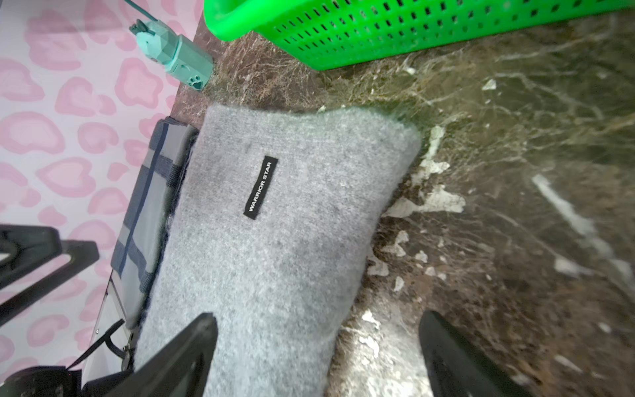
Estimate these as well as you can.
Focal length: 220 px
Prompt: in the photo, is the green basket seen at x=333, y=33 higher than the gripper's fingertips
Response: yes

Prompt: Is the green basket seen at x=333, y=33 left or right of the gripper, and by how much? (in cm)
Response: right by 1.2 cm

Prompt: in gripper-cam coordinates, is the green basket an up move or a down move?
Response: up

